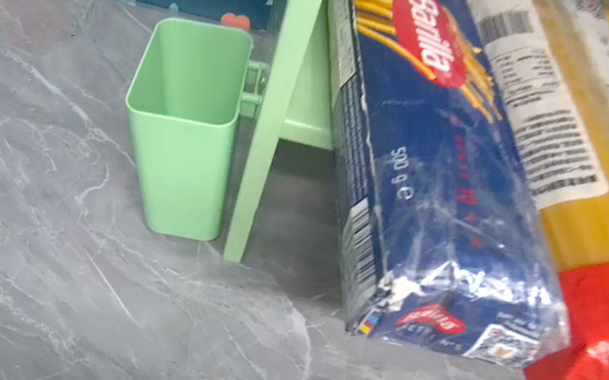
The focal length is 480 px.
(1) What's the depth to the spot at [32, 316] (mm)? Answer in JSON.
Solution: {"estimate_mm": 266}
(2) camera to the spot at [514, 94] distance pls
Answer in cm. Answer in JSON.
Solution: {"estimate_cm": 25.6}
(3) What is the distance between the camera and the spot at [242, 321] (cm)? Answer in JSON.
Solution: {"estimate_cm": 30.5}
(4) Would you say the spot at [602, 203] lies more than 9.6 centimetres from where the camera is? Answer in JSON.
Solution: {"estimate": true}
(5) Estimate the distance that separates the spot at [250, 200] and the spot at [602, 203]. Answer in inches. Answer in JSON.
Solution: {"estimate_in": 6.3}
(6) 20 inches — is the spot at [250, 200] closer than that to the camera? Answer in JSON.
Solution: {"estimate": true}
